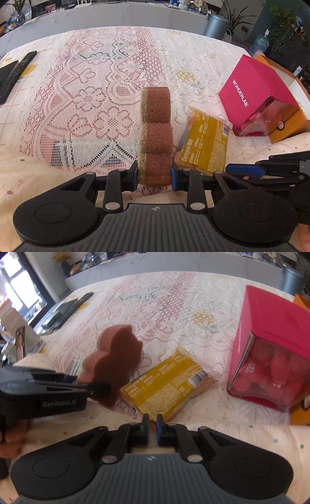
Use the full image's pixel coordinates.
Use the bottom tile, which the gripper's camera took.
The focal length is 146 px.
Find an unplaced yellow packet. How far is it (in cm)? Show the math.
Position in the image: (166, 387)
Endpoints: (137, 410), (197, 361)
Size in the image = √((197 − 137)² + (410 − 361)²) = 77 px
Actual size ≈ 10.6 cm
Depth = focal length × actual size ÷ size in the image = 146 × 10.6 ÷ 77 = 20.1 cm
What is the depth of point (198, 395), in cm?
20.2
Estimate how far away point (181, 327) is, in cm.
27.3
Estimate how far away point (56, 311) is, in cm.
44.7
